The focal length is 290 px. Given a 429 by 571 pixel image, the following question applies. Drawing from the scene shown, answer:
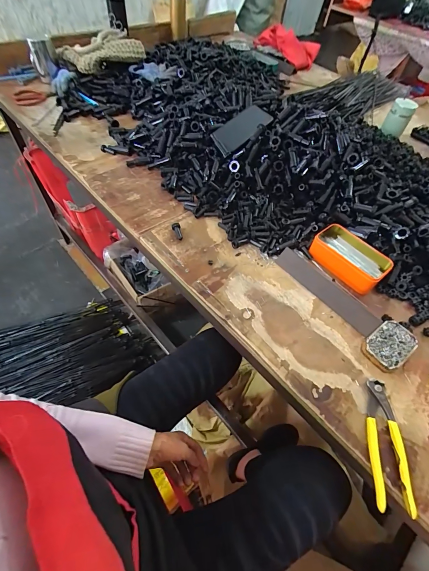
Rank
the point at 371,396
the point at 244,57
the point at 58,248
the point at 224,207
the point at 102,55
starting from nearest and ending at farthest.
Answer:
the point at 371,396
the point at 224,207
the point at 102,55
the point at 244,57
the point at 58,248

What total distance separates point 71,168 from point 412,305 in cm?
81.7

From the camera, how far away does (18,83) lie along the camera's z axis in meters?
0.920

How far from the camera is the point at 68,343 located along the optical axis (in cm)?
114.2

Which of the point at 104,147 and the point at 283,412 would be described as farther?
the point at 283,412

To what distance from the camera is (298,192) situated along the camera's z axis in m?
0.671

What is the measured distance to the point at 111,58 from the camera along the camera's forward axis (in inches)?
35.97

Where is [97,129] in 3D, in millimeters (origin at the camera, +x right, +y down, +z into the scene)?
(-332, -444, 823)

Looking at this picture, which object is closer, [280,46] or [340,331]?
[340,331]

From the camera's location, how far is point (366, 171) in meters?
0.648

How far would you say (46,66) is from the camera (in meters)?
0.945

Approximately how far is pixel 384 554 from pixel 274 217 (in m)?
0.910

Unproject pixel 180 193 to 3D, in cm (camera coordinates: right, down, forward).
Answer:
(-8.0, -21.7, 68.4)

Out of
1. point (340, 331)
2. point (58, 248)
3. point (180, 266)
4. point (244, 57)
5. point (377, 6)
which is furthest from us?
point (377, 6)

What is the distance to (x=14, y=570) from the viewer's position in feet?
0.637

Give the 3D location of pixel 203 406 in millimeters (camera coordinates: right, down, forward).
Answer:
(-40, 448, 1069)

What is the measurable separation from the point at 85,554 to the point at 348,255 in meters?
0.575

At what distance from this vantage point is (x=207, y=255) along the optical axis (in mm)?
592

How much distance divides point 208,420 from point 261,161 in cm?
85.4

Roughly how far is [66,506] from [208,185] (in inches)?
24.05

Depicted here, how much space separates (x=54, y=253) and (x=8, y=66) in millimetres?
743

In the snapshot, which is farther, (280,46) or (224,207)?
(280,46)

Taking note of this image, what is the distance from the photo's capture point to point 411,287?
554 mm
